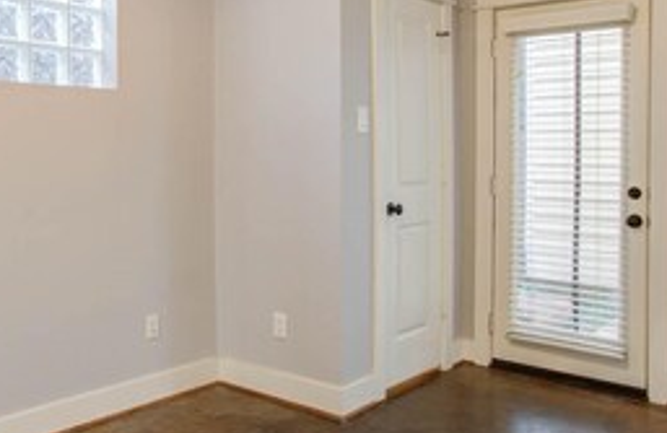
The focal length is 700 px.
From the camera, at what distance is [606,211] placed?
3.93m

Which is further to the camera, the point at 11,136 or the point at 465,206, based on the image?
the point at 465,206

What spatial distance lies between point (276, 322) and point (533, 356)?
1541 millimetres

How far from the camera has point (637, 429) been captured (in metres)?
3.46

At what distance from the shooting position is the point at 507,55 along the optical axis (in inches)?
163

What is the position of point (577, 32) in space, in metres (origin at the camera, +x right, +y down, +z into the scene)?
(1.30, -1.01, 3.92)

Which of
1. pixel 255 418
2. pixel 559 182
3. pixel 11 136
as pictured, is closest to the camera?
pixel 11 136

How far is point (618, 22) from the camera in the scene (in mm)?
3769

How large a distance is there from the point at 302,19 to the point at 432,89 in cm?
97

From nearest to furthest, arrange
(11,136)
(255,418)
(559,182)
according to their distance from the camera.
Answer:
(11,136) < (255,418) < (559,182)

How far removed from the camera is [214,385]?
3.86 meters

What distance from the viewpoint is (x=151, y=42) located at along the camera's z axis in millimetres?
3418

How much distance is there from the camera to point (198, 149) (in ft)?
12.2

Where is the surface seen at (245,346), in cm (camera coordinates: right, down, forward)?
(-49, 68, 380)

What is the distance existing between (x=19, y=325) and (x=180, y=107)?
4.41ft

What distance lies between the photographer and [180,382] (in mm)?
3691

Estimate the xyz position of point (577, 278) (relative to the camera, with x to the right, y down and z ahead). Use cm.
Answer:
(130, 32, 406)

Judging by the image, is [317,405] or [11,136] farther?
[317,405]

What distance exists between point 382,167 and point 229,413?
1.43m

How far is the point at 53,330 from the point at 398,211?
1.80 metres

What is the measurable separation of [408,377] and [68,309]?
185cm

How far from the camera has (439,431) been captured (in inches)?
132

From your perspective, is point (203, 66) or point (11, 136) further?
point (203, 66)
